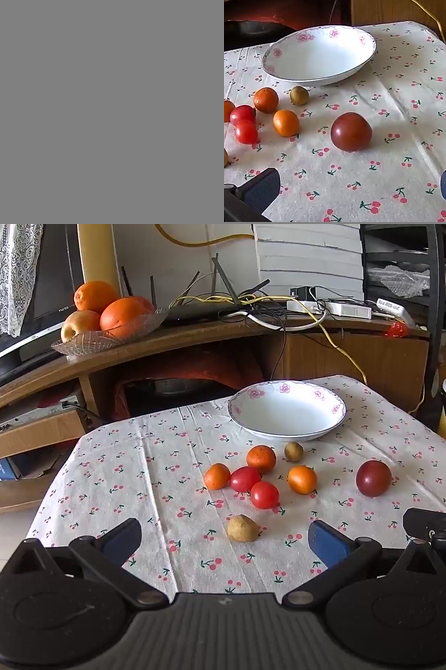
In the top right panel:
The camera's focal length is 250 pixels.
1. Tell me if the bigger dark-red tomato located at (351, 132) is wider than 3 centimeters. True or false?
true
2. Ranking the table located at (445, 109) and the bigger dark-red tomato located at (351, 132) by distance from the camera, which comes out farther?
the table
